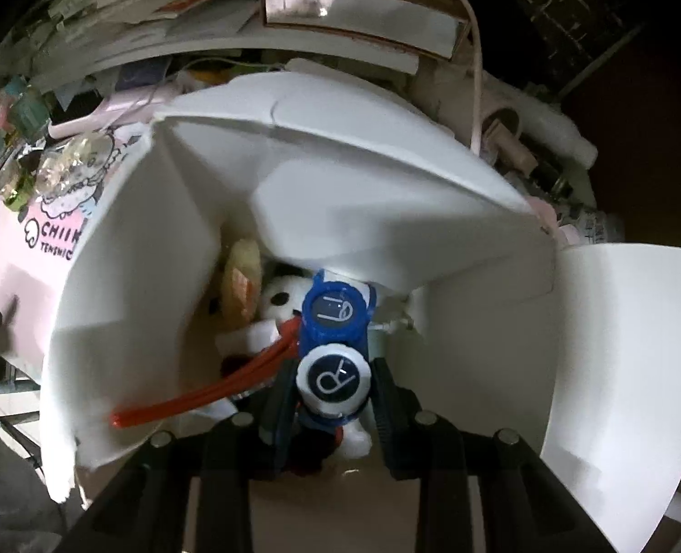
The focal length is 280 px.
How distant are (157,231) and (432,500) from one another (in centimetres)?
12.4

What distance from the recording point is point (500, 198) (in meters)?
0.078

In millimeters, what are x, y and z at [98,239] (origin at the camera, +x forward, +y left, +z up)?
(62, 75, 13)

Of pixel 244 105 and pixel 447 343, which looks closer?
pixel 244 105

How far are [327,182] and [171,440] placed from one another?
0.326ft

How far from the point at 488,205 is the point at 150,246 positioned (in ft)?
0.403

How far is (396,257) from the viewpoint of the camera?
0.131m

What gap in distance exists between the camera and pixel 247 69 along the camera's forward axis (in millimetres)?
228

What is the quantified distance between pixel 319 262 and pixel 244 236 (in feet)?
0.147

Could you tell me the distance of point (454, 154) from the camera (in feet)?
0.270

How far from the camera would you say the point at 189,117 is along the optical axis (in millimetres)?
69

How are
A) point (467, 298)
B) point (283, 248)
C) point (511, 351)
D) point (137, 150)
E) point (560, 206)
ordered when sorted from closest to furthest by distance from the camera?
point (137, 150) < point (511, 351) < point (467, 298) < point (283, 248) < point (560, 206)

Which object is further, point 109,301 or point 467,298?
point 467,298

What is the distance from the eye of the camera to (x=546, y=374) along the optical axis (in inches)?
2.82

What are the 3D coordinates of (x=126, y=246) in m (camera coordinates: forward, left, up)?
(0.076, 0.075, 0.012)

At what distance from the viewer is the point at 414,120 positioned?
3.48 inches

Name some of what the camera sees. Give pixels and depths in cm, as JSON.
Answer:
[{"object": "white box", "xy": [316, 177], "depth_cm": 9.2}]

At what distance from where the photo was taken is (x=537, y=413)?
0.230 feet
